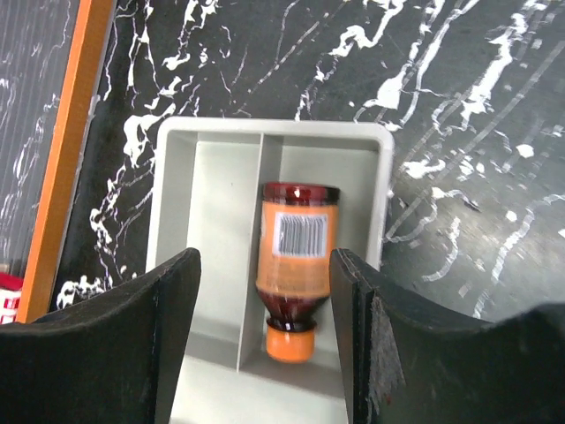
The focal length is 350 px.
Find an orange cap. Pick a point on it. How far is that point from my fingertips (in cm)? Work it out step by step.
Where the fingertips would meet: at (264, 254), depth ≈ 14.9 cm
Orange cap: at (293, 348), depth ≈ 19.3 cm
Ahead = object depth − fingertip depth = 19.3 − 14.9 = 4.4 cm
Right of the fingertips ≈ 1.4 cm
Down from the fingertips ≈ 5.7 cm
Total distance = √(ahead² + right² + down²) = √(4.4² + 1.4² + 5.7²) = 7.3 cm
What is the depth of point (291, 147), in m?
0.23
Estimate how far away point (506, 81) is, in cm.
18.8
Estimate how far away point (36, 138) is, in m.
0.30
